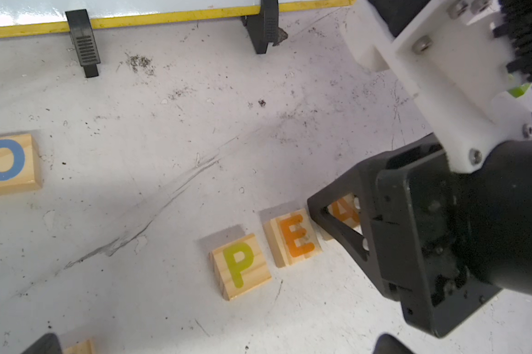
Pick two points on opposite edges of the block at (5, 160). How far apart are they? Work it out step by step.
True size ≈ 3.1 cm
Opposite edges: (2, 137), (10, 193)
Size in the image = √((10 − 2)² + (193 − 137)²) = 57 px
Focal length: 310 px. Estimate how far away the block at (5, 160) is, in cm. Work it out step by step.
Distance from the camera = focal length × true size / size in the image = 310 × 3.1 / 57 = 16.9 cm
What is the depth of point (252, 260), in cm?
19.3
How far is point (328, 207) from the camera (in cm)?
21.6
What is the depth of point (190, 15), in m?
0.23
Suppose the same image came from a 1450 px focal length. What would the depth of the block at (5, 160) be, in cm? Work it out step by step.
Distance from the camera = focal length × true size / size in the image = 1450 × 3.1 / 57 = 78.9 cm
